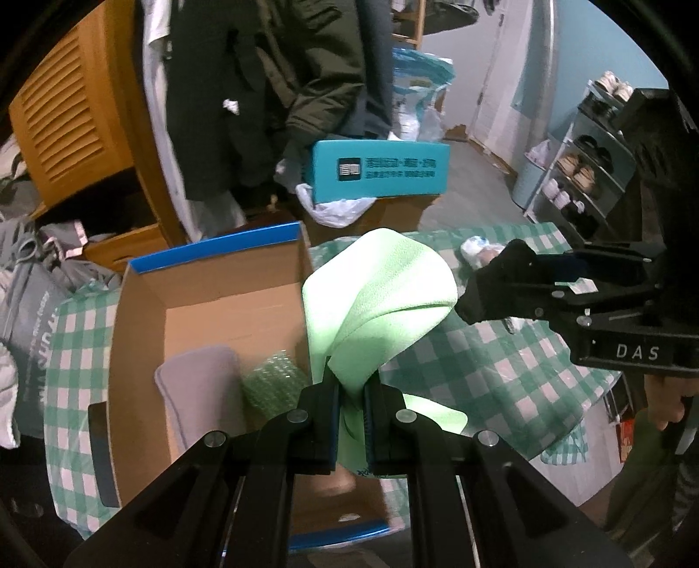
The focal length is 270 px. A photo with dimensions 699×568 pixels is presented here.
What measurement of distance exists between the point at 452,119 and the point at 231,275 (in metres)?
1.89

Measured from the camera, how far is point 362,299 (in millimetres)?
121

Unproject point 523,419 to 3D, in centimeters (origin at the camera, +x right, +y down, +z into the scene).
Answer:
(24.2, 17.2, 28.1)

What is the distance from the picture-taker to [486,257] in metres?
0.35

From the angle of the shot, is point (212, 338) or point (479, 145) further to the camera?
point (479, 145)

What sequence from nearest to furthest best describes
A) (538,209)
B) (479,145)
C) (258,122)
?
1. (258,122)
2. (538,209)
3. (479,145)

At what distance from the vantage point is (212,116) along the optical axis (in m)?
0.39

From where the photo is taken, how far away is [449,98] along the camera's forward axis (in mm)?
1337

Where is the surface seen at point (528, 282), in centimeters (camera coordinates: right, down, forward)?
(11.7, -0.7, 14.5)

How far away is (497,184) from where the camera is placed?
1337 mm

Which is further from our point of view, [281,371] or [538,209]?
[538,209]

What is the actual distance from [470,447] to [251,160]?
0.60 meters

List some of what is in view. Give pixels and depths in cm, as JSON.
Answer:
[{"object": "green-and-white checked plastic cloth", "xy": [489, 376], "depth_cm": 32.7}, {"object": "open blue-edged cardboard box", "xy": [210, 297], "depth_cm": 34.1}, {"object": "light green foam sheet", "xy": [376, 306], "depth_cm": 10.8}]

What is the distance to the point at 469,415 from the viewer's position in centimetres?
29.0

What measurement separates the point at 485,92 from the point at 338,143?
5.456ft

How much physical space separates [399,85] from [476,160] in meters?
1.34

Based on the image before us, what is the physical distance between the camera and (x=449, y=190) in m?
1.21

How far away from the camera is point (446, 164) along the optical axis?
58.4 cm
